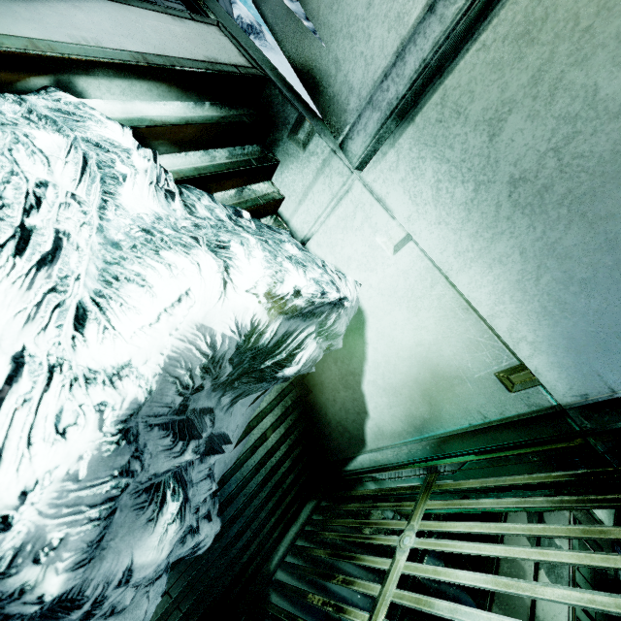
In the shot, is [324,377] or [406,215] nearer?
[406,215]

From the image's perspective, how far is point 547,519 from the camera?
5012 millimetres

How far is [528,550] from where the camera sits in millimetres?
1434

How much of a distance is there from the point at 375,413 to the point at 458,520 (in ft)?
9.74

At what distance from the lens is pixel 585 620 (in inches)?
173

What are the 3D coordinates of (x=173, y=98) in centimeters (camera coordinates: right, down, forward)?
(-63, -98, 143)

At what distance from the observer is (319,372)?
2.65 meters

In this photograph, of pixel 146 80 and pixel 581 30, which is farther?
pixel 146 80

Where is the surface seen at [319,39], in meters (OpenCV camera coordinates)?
(0.05, -1.50, 1.72)

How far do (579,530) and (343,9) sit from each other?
2.71 meters

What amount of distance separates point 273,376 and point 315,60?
179cm

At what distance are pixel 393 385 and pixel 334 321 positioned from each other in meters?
1.21

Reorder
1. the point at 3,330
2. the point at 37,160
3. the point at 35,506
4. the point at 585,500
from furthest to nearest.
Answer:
the point at 585,500 > the point at 37,160 > the point at 3,330 > the point at 35,506

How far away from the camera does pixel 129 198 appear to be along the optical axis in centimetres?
92

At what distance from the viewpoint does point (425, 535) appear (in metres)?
3.79

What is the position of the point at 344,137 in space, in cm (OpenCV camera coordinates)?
(19, -95, 171)

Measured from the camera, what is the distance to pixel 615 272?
1242 millimetres

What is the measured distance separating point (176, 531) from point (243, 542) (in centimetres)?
215

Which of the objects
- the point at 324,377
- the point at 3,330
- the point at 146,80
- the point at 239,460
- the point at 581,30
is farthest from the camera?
the point at 324,377

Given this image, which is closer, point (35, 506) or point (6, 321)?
point (35, 506)

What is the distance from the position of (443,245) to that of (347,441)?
203 cm

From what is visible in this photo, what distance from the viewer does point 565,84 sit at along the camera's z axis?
43.3 inches

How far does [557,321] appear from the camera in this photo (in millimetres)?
1438
